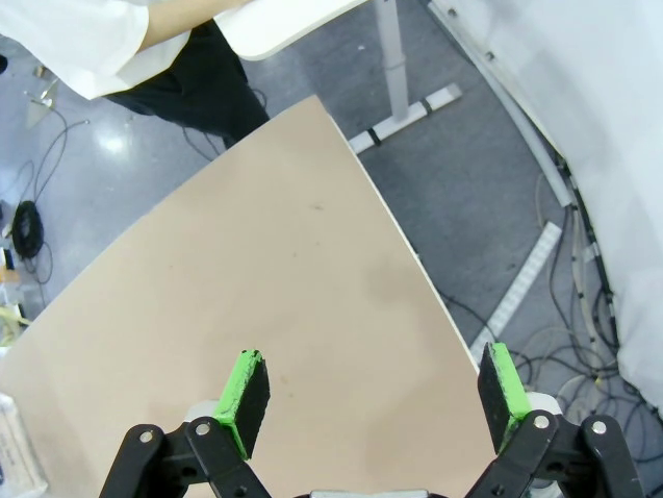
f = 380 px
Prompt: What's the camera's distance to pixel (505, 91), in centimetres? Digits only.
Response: 116.7

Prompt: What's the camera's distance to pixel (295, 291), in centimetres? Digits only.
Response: 44.5

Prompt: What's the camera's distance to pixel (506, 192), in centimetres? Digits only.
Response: 118.5

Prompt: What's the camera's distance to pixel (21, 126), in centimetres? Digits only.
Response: 180.5

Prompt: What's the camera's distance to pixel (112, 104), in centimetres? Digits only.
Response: 158.6

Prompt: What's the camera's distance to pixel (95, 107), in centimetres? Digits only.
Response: 162.0

